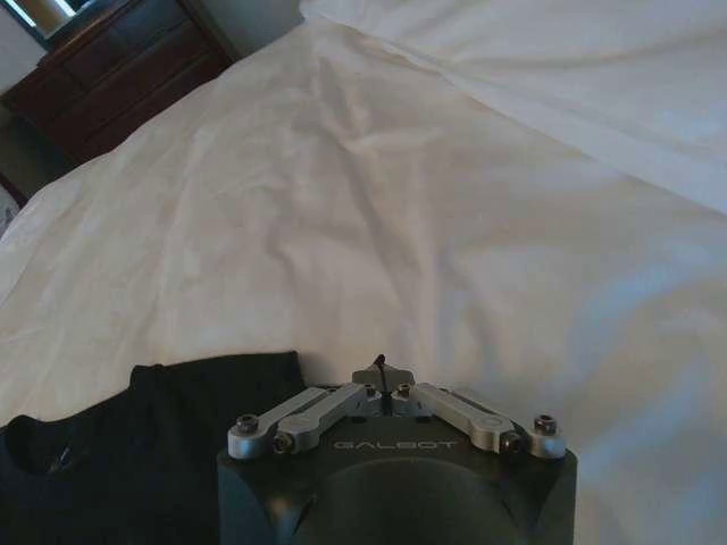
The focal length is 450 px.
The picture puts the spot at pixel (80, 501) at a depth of 358 mm.
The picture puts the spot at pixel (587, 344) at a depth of 245 mm.
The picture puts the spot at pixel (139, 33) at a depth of 2325 mm.
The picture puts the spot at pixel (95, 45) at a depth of 2316 mm.
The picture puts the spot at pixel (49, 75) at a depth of 2350 mm.
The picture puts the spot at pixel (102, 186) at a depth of 970 mm.
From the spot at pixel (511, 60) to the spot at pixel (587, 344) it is 252 mm.
